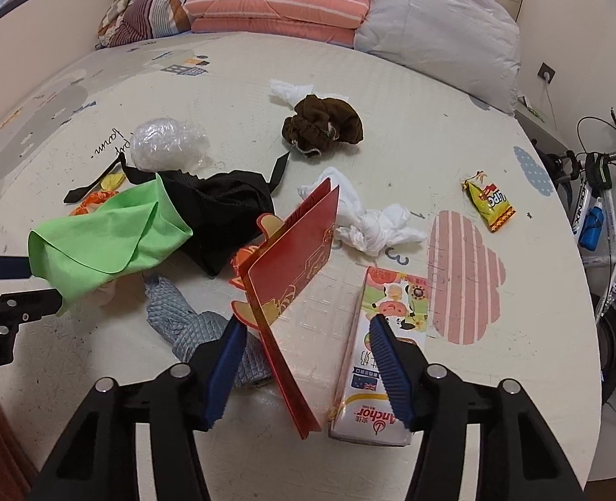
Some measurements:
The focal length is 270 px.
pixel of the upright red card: x=295, y=273
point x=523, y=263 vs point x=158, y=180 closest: point x=158, y=180
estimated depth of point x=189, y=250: 19.2 centimeters
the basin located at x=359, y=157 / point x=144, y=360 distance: no basin in view
